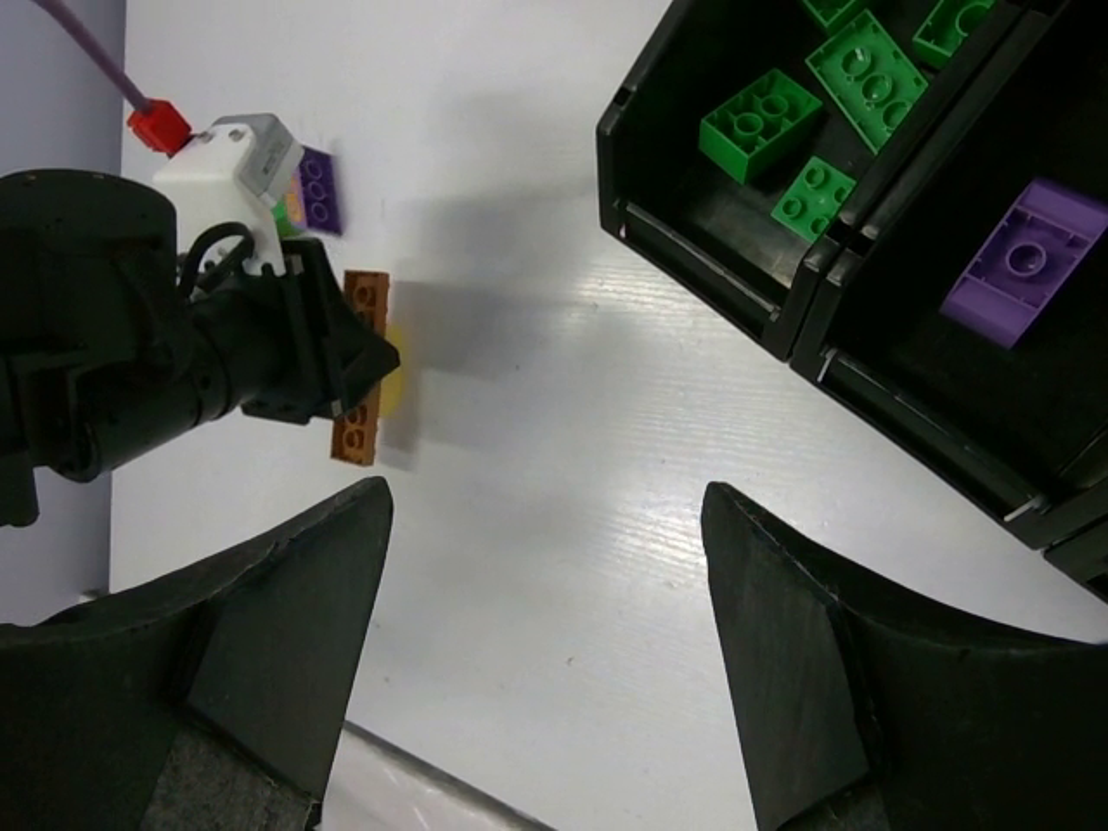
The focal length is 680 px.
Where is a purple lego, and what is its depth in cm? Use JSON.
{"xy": [1051, 225], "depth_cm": 25.4}
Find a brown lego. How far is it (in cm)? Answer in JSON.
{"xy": [364, 286], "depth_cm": 42.6}
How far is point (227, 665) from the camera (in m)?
0.081
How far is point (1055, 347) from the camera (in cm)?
27.2
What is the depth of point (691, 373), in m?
0.355
